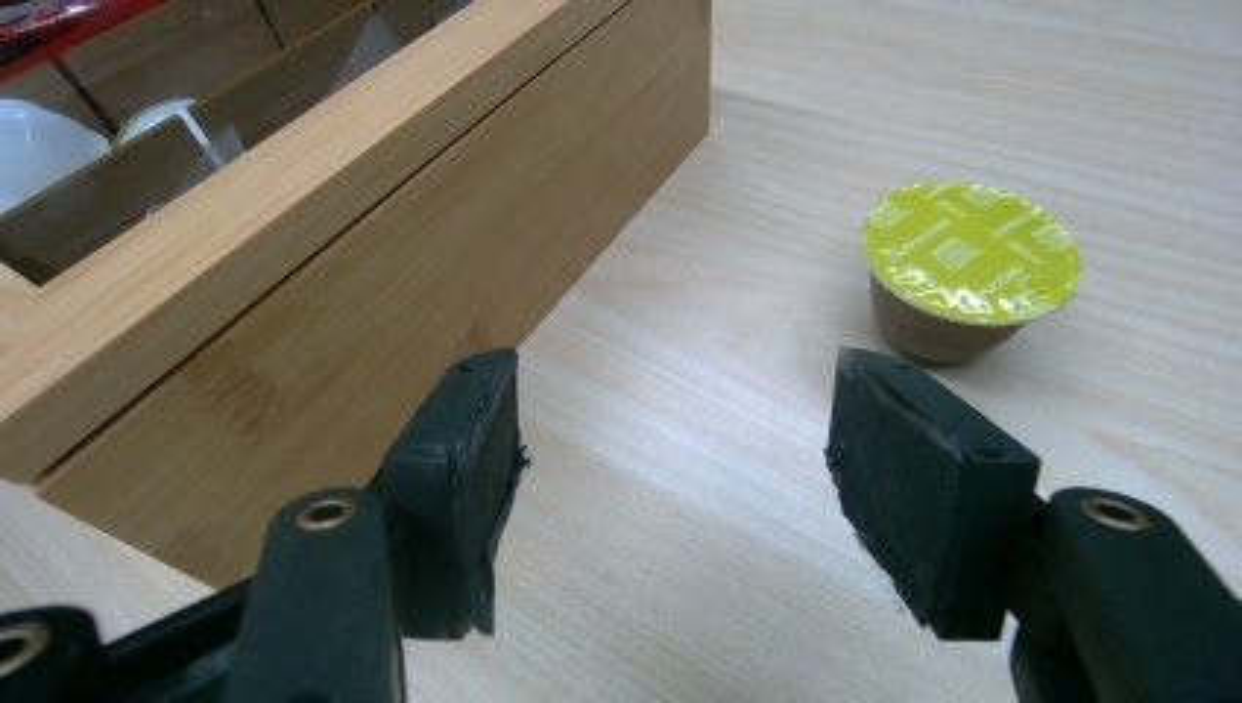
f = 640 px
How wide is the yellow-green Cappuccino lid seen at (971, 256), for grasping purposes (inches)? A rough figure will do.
Close to 2 inches.

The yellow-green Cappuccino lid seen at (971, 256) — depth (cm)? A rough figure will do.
The yellow-green Cappuccino lid seen at (971, 256) sits about 16 centimeters away.

